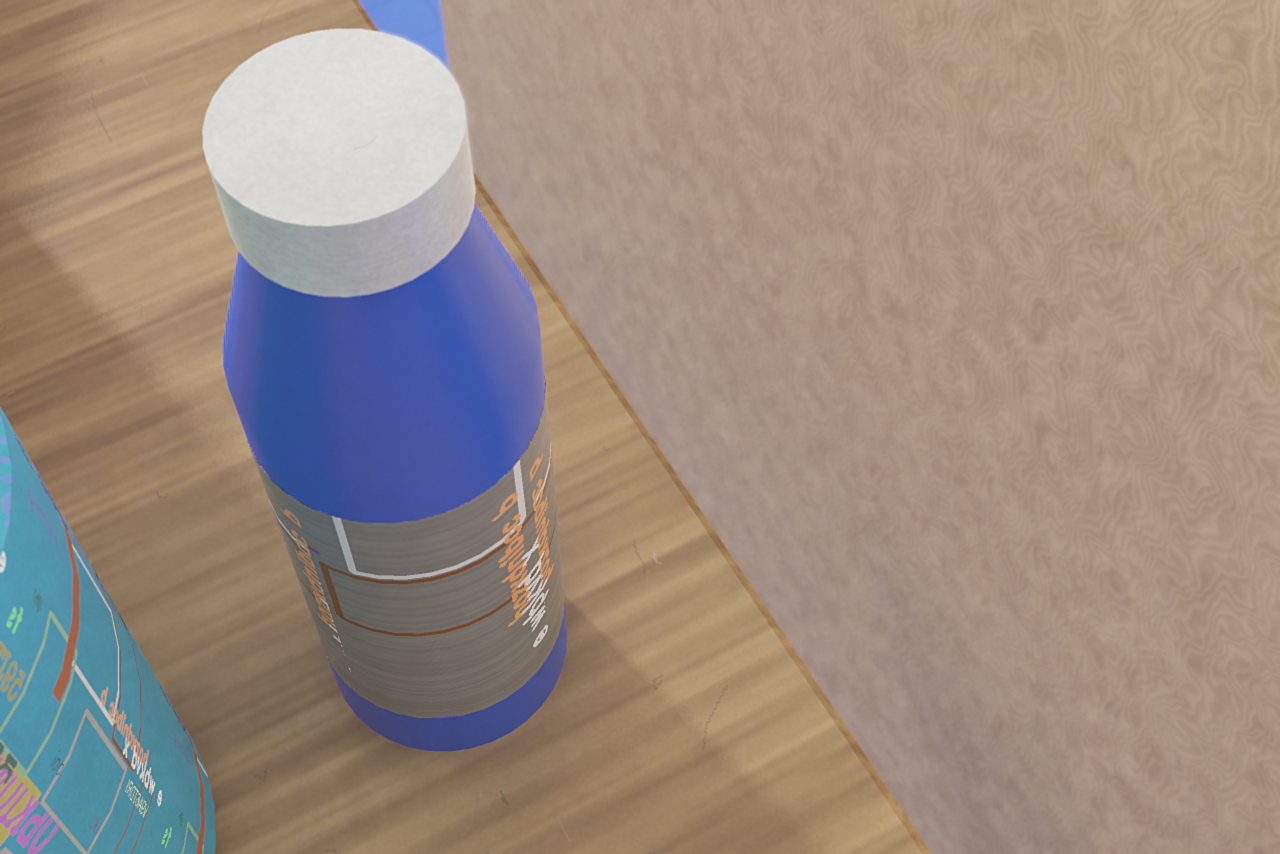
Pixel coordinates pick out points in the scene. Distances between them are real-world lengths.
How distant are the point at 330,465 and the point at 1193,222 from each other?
0.40 meters

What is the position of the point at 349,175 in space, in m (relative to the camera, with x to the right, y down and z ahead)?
(-0.032, -0.028, 0.194)

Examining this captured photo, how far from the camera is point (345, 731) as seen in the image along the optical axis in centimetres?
30.5

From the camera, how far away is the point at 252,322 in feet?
0.70

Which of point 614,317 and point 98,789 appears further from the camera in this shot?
point 614,317

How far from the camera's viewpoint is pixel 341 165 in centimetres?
19.5

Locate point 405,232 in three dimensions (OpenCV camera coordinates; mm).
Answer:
(-26, -22, 195)

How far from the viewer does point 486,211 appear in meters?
0.37

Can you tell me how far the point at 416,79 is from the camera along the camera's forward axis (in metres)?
0.20

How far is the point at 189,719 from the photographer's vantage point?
30.6 cm

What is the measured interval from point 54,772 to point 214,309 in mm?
154

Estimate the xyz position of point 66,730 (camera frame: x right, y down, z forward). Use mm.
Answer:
(-72, 38, 216)

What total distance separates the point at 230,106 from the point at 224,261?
0.543 ft

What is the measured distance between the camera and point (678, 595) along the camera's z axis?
0.32 meters

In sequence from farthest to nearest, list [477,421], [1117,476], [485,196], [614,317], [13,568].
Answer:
[614,317], [1117,476], [485,196], [477,421], [13,568]

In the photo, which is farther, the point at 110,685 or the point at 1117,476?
the point at 1117,476

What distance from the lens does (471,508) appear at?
0.24 meters

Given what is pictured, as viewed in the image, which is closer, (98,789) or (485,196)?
(98,789)

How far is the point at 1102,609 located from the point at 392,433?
0.56 metres

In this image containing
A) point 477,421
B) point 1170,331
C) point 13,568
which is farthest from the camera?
point 1170,331

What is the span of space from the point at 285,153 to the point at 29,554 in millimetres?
55

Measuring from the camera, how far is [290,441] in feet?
0.73

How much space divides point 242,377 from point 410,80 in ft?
0.15
